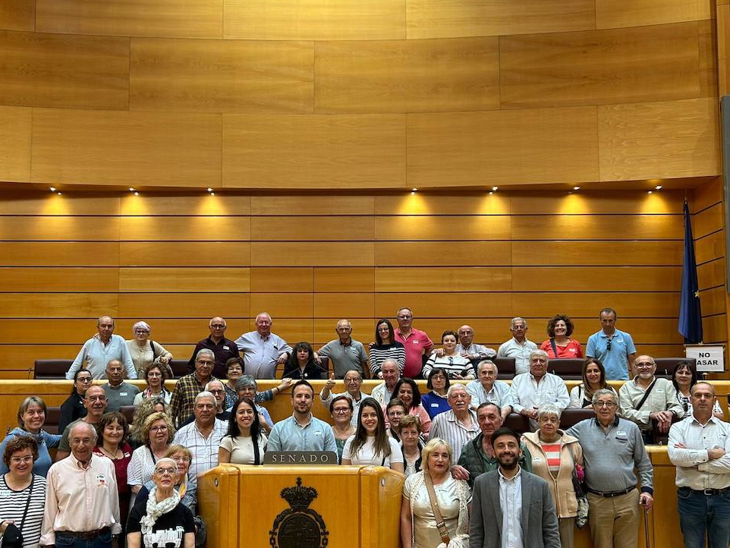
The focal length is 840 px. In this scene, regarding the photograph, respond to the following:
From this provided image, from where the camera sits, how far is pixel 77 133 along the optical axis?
9.86m

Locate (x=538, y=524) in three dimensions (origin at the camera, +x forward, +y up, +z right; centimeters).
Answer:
(429, -128, 88)

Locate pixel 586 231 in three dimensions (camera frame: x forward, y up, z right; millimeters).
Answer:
(10402, 506, 2685)

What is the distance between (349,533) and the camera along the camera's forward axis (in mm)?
4285

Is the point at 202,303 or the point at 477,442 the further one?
the point at 202,303

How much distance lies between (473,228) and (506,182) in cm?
70

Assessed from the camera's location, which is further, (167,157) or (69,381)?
(167,157)

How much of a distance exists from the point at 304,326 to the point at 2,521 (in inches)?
240

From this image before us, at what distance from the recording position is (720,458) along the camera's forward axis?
5137 mm

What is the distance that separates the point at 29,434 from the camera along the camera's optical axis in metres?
4.51

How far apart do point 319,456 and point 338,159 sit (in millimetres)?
6141

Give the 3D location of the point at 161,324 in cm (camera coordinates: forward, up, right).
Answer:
(1009, -62, -249)

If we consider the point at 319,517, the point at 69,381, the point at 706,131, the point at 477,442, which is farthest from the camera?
the point at 706,131

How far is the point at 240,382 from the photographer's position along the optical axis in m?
5.51

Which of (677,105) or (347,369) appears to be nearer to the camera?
(347,369)

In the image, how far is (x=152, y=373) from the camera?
610 centimetres

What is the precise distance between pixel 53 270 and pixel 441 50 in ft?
17.8

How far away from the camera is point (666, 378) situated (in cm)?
650

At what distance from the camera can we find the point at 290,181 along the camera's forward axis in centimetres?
1011

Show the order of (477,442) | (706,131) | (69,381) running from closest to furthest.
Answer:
(477,442)
(69,381)
(706,131)

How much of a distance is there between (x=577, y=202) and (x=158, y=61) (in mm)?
5366

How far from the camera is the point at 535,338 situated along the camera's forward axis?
33.4 ft

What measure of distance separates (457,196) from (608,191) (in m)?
1.81
